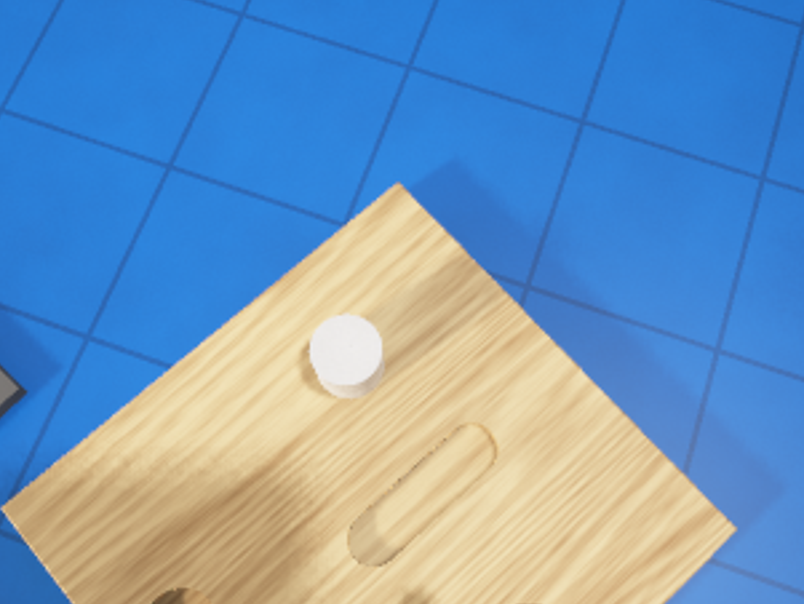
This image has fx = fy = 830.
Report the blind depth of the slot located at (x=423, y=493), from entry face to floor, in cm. 0.4
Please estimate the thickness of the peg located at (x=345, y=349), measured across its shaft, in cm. 1.6
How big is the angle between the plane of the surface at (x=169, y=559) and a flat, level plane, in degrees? 0
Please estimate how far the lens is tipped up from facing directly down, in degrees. 17
